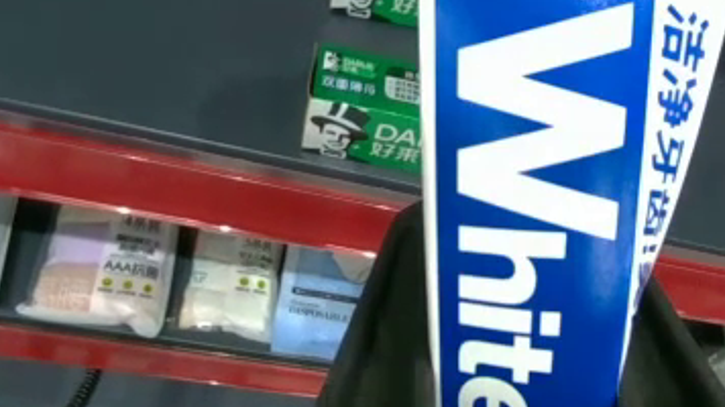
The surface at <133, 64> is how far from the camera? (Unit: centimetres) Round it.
Around 36 cm.
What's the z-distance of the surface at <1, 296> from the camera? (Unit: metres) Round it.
About 0.69 m from the camera.
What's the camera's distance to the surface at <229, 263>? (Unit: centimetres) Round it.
I'd estimate 73 cm.
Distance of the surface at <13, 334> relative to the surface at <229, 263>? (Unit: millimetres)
Close to 218 mm.
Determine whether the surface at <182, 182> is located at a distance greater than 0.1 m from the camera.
yep
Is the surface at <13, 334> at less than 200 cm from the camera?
yep
